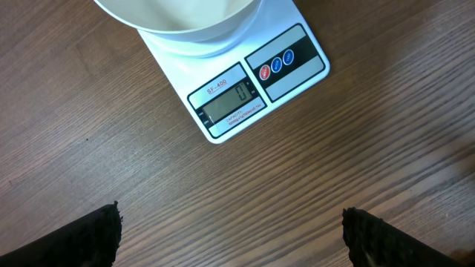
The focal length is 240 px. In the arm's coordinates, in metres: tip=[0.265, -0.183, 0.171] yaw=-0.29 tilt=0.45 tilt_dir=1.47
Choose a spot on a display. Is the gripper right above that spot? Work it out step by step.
Display: pixel (236, 96)
Where the gripper would land: (250, 161)
Offset right in the picture ≈ -0.015 m
Offset up in the picture ≈ 0.072 m
Picture right, in the arm's axes = (cos(yaw), sin(yaw)) = (cos(-0.29), sin(-0.29)) = (0.958, -0.286)
Picture up, in the arm's axes = (-sin(yaw), cos(yaw)) = (0.286, 0.958)
Move = offset right × picture right + offset up × picture up = -0.015 × (0.958, -0.286) + 0.072 × (0.286, 0.958) = (0.006, 0.073) m
Goal = tip + move = (0.265, -0.183) + (0.006, 0.073) = (0.271, -0.110) m
Distance to move = √(0.006² + 0.073²) = 0.073 m
Lined up (within 0.02 m)? 0.073 ≥ 0.02, so no
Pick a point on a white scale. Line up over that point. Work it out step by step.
White scale: pixel (236, 73)
Where the gripper would land: (250, 161)
Offset right in the picture ≈ -0.016 m
Offset up in the picture ≈ 0.094 m
Picture right, in the arm's axes = (cos(yaw), sin(yaw)) = (cos(-0.29), sin(-0.29)) = (0.958, -0.286)
Picture up, in the arm's axes = (-sin(yaw), cos(yaw)) = (0.286, 0.958)
Move = offset right × picture right + offset up × picture up = -0.016 × (0.958, -0.286) + 0.094 × (0.286, 0.958) = (0.012, 0.095) m
Goal = tip + move = (0.265, -0.183) + (0.012, 0.095) = (0.277, -0.088) m
Distance to move = √(0.012² + 0.095²) = 0.096 m
Lined up before the move (within 0.02 m)? 0.096 ≥ 0.02, so no
